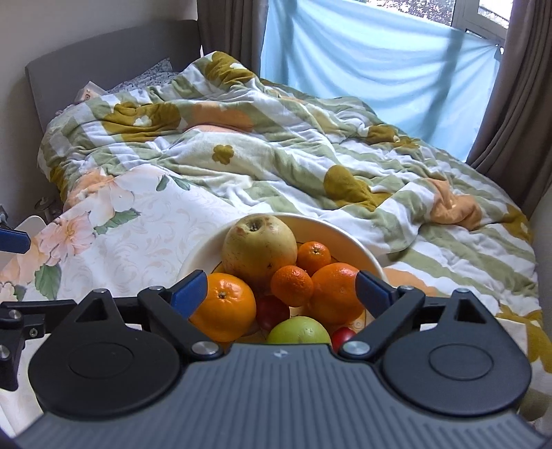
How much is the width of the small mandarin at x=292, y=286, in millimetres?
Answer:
35 millimetres, roughly.
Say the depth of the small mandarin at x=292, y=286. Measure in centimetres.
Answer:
Its depth is about 19.7 centimetres.
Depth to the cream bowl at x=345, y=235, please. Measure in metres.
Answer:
I'd estimate 0.265 metres.
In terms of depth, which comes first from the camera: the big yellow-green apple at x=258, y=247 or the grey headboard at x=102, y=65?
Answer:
The big yellow-green apple is the nearer one.
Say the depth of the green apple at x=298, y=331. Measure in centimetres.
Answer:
16.9 centimetres, roughly.
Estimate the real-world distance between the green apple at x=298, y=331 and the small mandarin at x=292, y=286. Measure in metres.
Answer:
The distance is about 0.039 metres.
